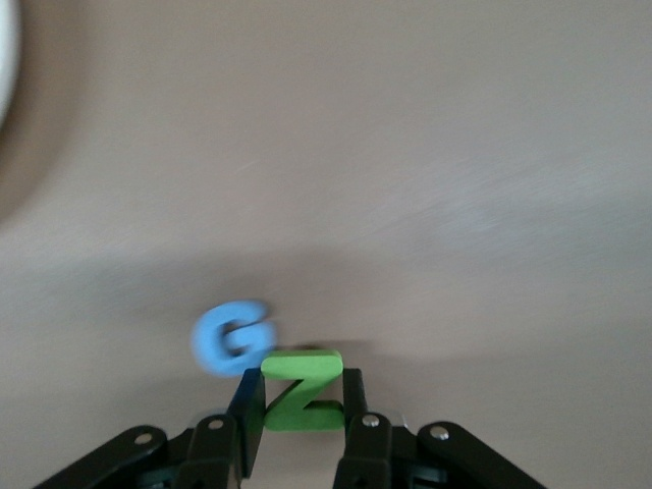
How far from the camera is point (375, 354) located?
175mm

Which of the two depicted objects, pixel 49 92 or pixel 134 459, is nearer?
pixel 134 459

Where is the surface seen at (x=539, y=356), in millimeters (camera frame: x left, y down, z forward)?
(-93, 49, 173)

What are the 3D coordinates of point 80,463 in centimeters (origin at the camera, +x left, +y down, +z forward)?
(6.2, 5.5, 9.8)

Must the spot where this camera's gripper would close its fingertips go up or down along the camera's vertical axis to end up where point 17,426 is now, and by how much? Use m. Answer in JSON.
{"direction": "down", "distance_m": 0.022}

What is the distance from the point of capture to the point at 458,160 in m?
0.175

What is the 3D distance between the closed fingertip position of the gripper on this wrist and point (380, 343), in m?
0.039

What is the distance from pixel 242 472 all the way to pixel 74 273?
0.395ft

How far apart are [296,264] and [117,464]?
0.325ft

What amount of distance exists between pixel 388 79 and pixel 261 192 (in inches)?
2.99

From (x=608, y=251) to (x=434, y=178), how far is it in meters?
0.083

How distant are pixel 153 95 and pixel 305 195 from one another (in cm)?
8.4

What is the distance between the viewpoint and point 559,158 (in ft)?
0.570

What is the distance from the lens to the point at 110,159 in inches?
7.04

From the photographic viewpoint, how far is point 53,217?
0.179 m

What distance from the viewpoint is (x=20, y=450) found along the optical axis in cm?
17.8

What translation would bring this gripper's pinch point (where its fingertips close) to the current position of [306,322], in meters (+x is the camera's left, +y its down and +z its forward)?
(-0.001, -0.026, 0.012)

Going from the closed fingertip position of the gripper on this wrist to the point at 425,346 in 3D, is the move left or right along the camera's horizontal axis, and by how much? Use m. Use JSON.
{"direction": "right", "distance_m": 0.054}

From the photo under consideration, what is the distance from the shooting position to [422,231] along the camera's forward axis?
0.175 meters

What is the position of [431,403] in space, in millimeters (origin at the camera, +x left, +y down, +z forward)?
(-46, 70, 174)

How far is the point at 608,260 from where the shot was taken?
17.3cm

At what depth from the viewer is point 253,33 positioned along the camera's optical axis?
0.178 m

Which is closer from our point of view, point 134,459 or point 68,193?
point 134,459

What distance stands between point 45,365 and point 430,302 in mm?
177

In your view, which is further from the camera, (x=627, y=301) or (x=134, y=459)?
(x=627, y=301)
